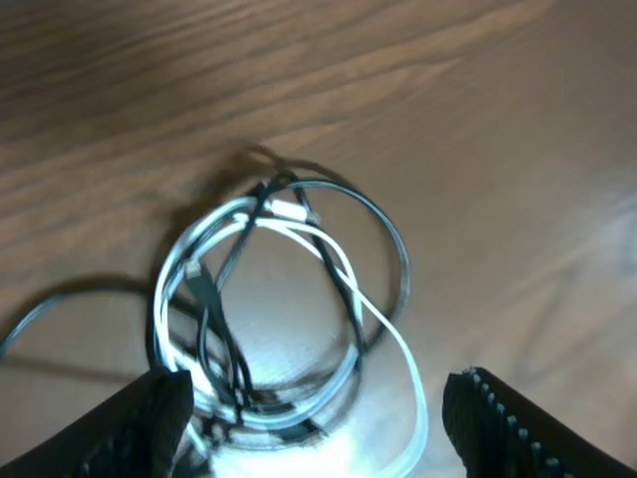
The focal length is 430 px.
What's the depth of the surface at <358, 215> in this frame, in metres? 0.274 m.
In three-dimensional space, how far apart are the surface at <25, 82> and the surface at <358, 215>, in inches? 7.6 in.
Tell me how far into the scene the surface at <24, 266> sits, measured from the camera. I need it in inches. 8.4 in.
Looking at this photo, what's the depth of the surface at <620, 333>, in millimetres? 354 mm.
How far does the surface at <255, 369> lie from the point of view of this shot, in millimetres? 254 mm.
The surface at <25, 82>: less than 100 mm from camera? No.
